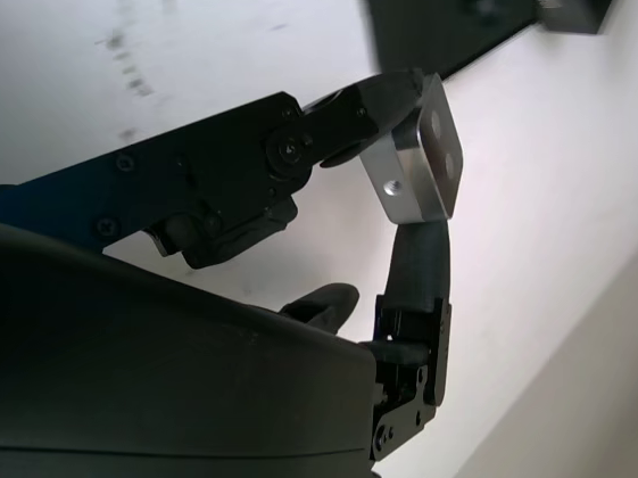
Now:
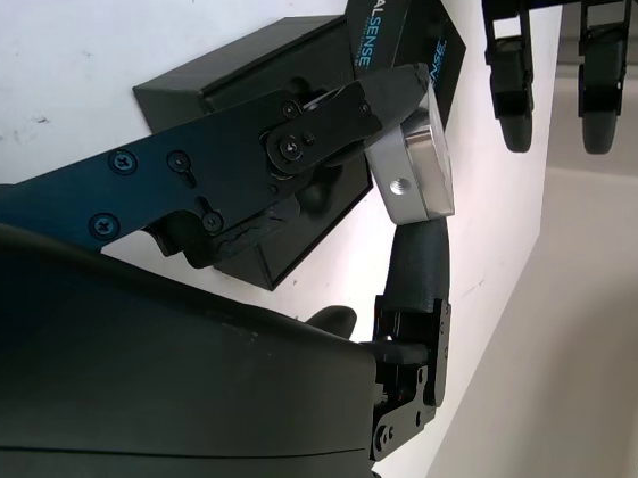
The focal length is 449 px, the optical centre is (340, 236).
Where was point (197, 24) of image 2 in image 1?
out of view
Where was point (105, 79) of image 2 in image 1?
out of view
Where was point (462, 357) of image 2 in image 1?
[573, 290]
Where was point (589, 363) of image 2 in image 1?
out of view
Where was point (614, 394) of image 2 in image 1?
out of view
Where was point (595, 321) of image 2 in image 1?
out of view
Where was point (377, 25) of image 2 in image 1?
out of view
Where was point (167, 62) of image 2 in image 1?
out of view
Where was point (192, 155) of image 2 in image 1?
on the gripper
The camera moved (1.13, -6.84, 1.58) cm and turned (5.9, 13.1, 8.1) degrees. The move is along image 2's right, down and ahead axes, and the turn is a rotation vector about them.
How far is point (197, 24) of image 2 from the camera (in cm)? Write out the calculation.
Same point in image 1: out of view, so can't triangulate
Depth by eye ≈ 17.2 cm
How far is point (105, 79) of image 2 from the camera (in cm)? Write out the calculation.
Same point in image 1: out of view, so can't triangulate
Depth by eye ≈ 15.1 cm
